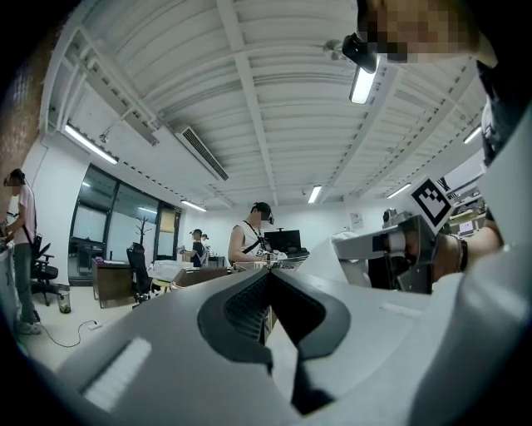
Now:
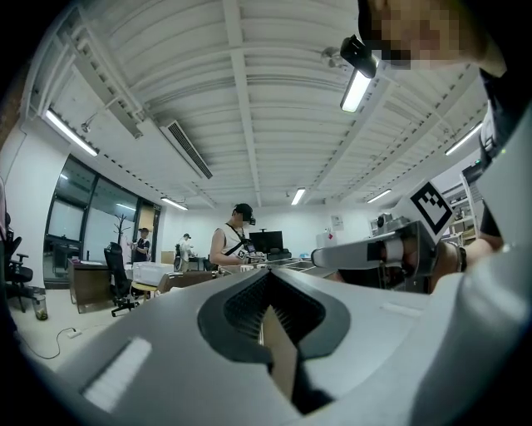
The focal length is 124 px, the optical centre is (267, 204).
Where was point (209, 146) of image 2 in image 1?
[224, 149]
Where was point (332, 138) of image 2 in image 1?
[345, 132]
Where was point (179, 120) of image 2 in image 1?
[192, 125]
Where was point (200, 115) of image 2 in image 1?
[212, 119]
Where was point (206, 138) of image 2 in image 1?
[220, 141]
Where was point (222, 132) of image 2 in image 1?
[235, 135]
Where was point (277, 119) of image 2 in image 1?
[287, 117]
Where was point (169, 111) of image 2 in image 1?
[182, 117]
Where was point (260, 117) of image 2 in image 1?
[270, 117]
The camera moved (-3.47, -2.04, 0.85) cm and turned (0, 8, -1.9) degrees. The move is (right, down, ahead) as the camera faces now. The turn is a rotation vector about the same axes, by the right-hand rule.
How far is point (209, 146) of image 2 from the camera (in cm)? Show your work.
Match in image 1: (224, 149)
Lens distortion: too large to triangulate
Depth by eye: about 221.1 cm
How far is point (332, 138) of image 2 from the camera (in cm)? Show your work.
Match in image 1: (345, 132)
Lens distortion: too large to triangulate
Depth by eye: about 222.8 cm
